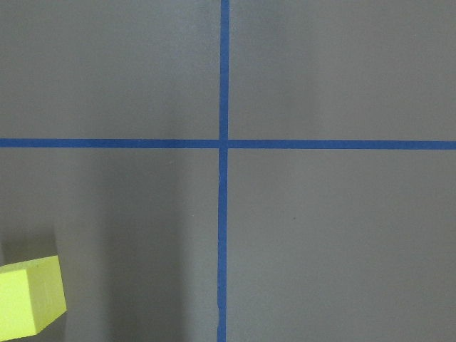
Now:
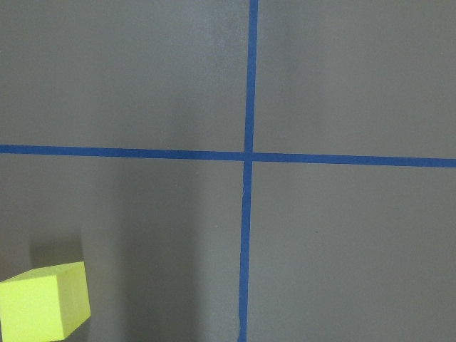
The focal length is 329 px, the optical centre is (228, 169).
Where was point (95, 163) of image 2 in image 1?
[66, 154]
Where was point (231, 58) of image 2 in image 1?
[204, 44]
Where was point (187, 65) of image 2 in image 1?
[159, 52]
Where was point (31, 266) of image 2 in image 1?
[4, 260]
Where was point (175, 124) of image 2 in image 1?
[148, 112]
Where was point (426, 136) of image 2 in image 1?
[403, 119]
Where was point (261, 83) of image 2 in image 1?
[235, 68]
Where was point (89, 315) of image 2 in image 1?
[65, 309]
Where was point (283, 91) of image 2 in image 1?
[257, 76]
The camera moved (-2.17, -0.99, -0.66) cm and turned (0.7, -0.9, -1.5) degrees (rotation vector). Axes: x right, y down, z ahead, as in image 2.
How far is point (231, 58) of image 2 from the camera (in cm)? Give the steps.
Same point in image 1: (204, 44)
Lens distortion: small
Corrected for the turn = (204, 44) rotated by (-0.7, 0.9, 1.5) degrees = (212, 48)
Parallax in x = 212 − 231 = -19 px
Pixels from centre = 212 − 228 = -16 px
Depth = (focal length × move right − pixels from centre × move ahead) / parallax = (329 × (-2.17) − (-16) × (-0.66)) / (-19) = (-713.93 − 10.56) / (-19) = -724.49 / (-19) = 38.1 cm
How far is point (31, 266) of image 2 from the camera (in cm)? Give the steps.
Same point in image 1: (4, 260)
Lens distortion: small
Corrected for the turn = (4, 260) rotated by (-0.7, 0.9, 1.5) degrees = (8, 258)
Parallax in x = 8 − 31 = -23 px
Pixels from centre = 8 − 228 = -220 px
Depth = (focal length × move right − pixels from centre × move ahead) / parallax = (329 × (-2.17) − (-220) × (-0.66)) / (-23) = (-713.93 − 145.2) / (-23) = -859.13 / (-23) = 37.4 cm
